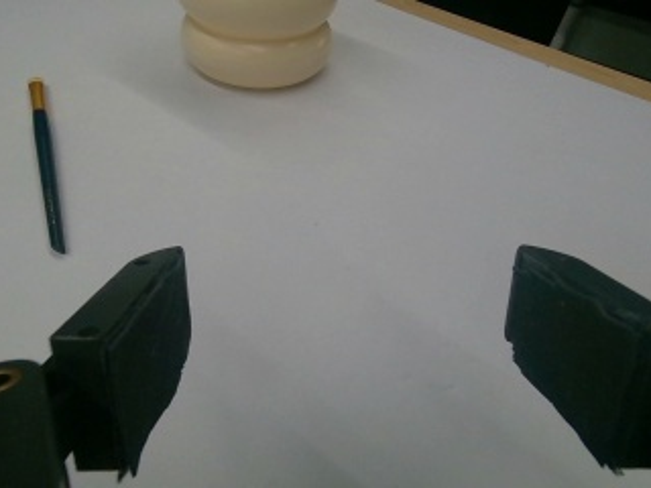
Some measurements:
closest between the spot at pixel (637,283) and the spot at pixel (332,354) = spot at pixel (332,354)
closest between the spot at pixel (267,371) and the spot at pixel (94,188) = spot at pixel (267,371)
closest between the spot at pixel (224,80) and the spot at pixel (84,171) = spot at pixel (84,171)
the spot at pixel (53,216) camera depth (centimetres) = 19.1
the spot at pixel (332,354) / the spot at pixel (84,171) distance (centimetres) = 15.5
